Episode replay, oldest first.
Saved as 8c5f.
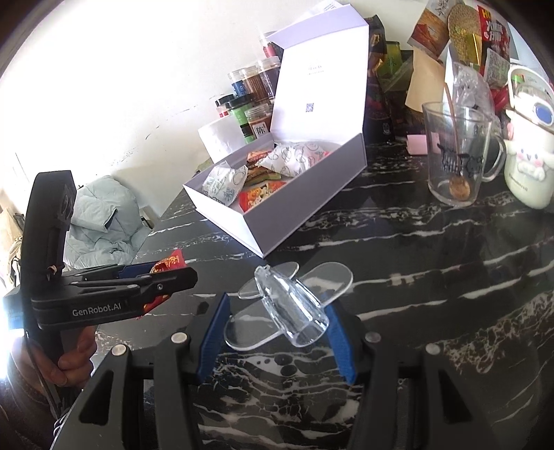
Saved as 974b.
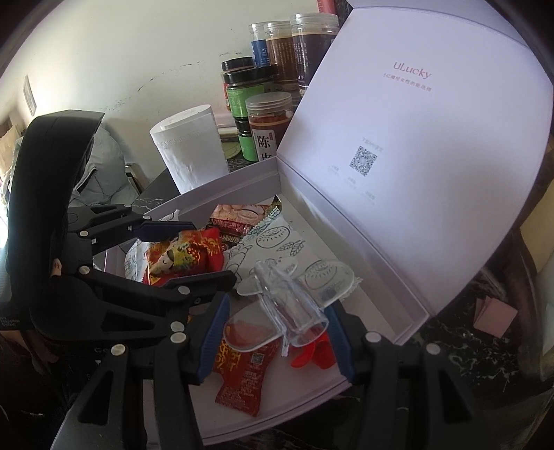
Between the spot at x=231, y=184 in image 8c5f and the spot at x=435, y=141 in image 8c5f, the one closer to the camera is the spot at x=435, y=141 in image 8c5f.
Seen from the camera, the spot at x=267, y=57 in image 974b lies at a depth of 273 mm.
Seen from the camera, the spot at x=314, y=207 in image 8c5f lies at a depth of 263 mm.
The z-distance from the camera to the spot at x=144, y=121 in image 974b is 526 mm.
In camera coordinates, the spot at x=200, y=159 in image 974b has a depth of 218 mm.
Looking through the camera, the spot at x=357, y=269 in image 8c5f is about 182 mm away.
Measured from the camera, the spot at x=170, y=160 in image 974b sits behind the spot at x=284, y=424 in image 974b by 109 mm.
